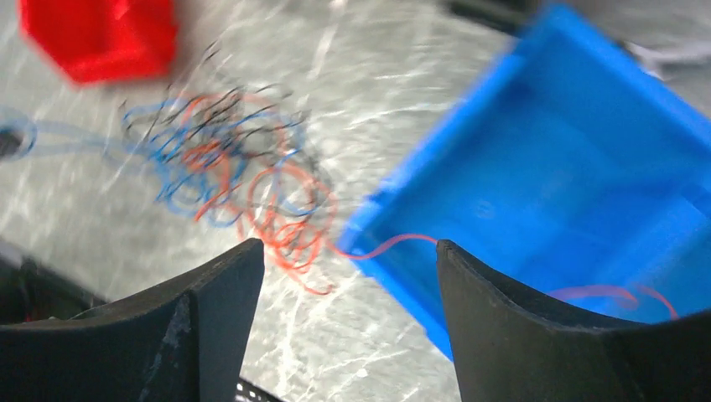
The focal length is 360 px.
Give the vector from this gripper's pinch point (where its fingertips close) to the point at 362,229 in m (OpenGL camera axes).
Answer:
(0.006, -0.003, -0.113)

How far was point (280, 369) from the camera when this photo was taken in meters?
0.397

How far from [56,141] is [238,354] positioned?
48.7 cm

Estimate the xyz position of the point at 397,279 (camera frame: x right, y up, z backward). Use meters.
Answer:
(0.032, -0.071, -0.322)

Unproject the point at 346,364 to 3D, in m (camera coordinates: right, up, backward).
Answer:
(-0.016, -0.175, -0.382)

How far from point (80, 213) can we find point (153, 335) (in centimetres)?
48.1

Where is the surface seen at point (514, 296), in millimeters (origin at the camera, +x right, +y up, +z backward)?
(35, -22, -84)

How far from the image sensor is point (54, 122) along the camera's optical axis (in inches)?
17.54

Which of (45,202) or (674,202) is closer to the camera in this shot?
(674,202)

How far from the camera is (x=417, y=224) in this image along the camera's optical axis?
1.182 ft

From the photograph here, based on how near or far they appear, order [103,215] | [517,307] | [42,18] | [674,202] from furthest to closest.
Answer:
[103,215] → [42,18] → [674,202] → [517,307]

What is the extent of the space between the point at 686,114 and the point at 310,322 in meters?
0.355

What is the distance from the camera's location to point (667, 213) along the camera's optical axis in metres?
0.223

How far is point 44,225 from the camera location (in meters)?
0.454

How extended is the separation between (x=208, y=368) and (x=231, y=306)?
0.064 ft

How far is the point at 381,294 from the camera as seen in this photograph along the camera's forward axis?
0.373m

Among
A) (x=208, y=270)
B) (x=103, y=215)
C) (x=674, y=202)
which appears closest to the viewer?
(x=208, y=270)

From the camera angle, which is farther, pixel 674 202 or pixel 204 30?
pixel 204 30

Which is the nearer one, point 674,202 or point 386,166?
point 674,202

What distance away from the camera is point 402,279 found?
1.115 feet

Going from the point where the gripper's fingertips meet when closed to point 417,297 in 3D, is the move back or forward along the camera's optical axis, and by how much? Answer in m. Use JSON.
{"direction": "forward", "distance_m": 0.172}

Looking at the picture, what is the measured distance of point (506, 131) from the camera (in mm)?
342

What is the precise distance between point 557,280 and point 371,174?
0.191 metres

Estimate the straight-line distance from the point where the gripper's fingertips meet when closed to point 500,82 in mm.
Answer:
164

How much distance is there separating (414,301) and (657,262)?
17.1 centimetres

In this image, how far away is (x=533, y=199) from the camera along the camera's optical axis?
339 mm

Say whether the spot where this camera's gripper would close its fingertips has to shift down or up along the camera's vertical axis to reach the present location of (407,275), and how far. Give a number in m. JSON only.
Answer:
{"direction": "down", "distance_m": 0.057}
